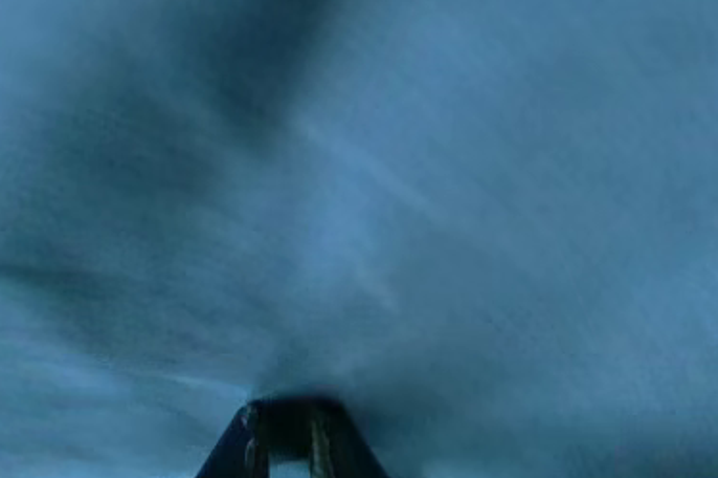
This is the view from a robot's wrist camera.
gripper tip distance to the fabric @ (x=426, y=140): 51 millimeters
